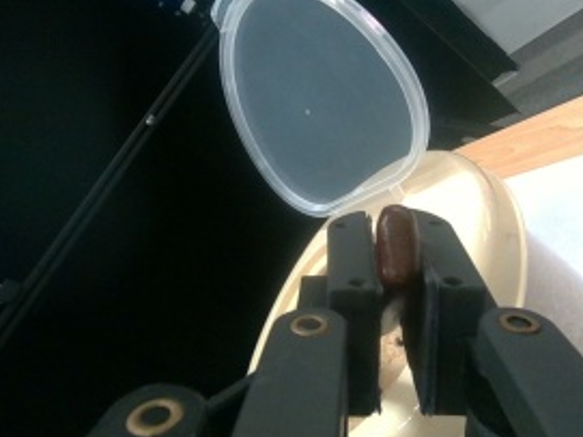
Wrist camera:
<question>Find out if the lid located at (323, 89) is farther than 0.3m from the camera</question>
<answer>no</answer>
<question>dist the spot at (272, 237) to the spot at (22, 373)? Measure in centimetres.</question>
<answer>66.9cm</answer>
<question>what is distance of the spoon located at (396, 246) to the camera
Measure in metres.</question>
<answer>0.094m</answer>
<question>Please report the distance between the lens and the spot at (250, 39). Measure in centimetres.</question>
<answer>26.7cm</answer>
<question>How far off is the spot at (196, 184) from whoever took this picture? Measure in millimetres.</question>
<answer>1303mm</answer>
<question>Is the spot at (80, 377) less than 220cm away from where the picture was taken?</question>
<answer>yes</answer>
